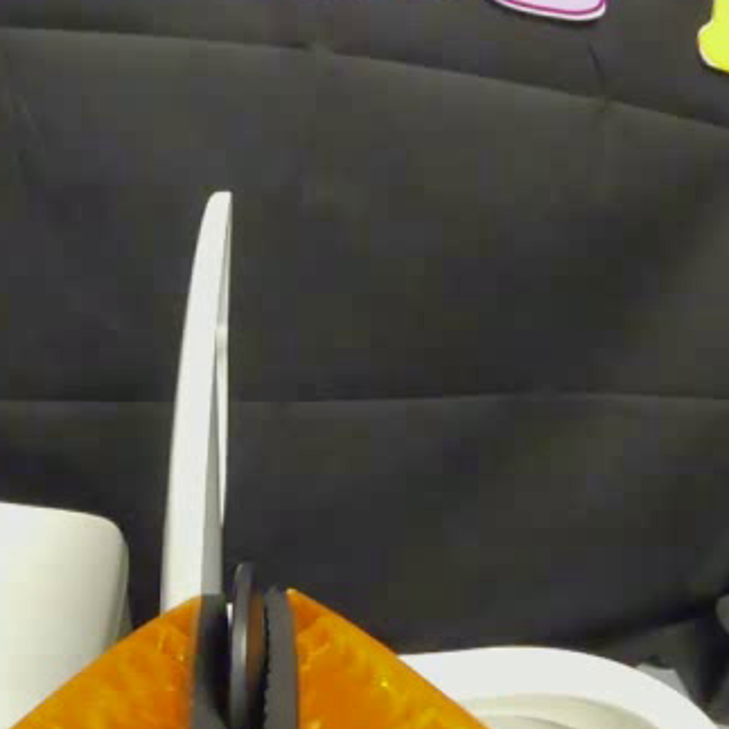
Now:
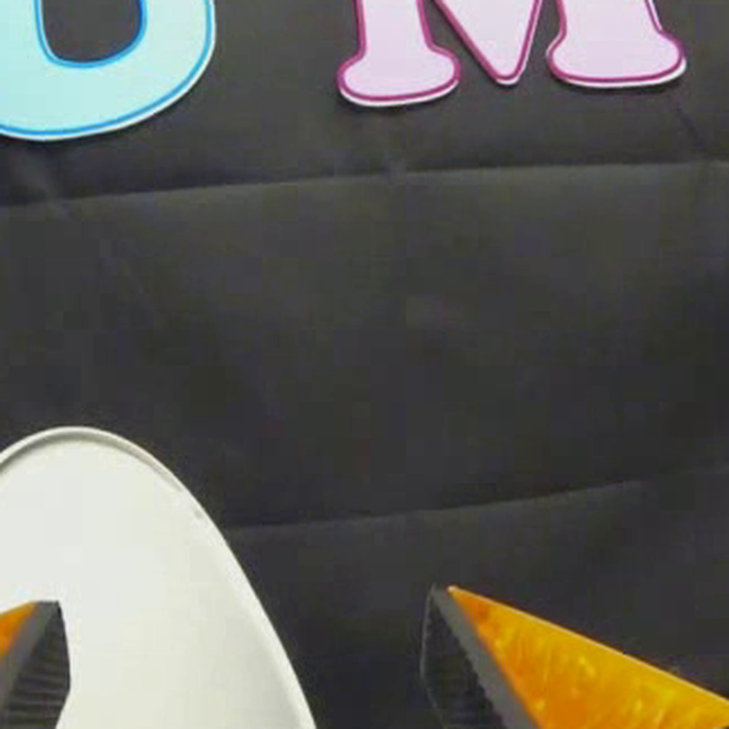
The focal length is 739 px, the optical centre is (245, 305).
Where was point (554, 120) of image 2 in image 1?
[475, 33]
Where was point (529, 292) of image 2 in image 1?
[422, 189]
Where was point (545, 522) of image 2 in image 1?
[405, 424]
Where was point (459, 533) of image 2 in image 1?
[321, 427]
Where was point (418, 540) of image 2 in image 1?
[279, 430]
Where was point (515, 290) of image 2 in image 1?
[410, 185]
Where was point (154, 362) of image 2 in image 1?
[29, 212]
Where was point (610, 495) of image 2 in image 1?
[471, 404]
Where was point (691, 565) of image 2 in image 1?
[539, 487]
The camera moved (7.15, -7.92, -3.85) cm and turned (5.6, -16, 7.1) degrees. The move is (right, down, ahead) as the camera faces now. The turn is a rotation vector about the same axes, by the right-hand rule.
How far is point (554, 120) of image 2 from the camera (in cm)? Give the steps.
Same point in image 1: (475, 33)
Lens distortion: too large to triangulate
Depth ≈ 63.2 cm
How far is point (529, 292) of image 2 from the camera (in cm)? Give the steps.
Same point in image 1: (422, 189)
Lens distortion: too large to triangulate
Depth ≈ 65.4 cm
